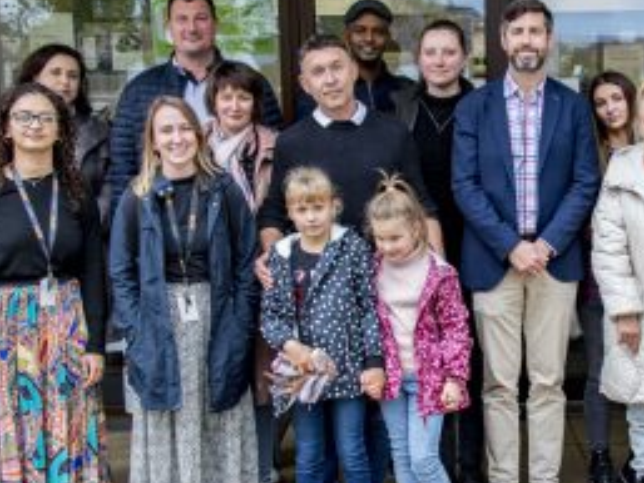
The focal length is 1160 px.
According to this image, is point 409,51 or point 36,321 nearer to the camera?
point 36,321

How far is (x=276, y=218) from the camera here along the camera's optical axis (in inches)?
183

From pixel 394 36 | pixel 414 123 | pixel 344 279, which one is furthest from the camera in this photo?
pixel 394 36

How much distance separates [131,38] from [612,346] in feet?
11.7

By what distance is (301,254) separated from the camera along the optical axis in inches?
170

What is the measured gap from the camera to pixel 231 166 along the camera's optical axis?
4.83 metres

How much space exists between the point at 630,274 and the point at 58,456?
7.45ft

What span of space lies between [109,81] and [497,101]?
9.58 ft

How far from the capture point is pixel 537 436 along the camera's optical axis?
15.7 ft

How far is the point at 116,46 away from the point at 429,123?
2488 millimetres

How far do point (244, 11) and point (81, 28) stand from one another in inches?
36.8

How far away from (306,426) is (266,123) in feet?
4.75

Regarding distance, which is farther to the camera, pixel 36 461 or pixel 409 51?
pixel 409 51

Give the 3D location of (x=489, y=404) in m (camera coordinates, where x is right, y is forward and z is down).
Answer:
(0.70, 4.76, 0.68)

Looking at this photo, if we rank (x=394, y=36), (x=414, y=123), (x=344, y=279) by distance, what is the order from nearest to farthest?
(x=344, y=279), (x=414, y=123), (x=394, y=36)

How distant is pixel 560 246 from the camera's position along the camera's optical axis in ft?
15.0

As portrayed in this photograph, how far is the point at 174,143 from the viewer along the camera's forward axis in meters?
4.31

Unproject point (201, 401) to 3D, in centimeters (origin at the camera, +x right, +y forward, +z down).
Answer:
(-45, 445, 61)

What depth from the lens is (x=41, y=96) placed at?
14.2 feet

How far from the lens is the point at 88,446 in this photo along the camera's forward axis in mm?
4462

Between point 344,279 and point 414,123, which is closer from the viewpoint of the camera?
point 344,279

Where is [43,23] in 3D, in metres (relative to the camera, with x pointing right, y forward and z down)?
(-1.56, 6.79, -1.24)

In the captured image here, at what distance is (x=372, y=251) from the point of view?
14.4 ft
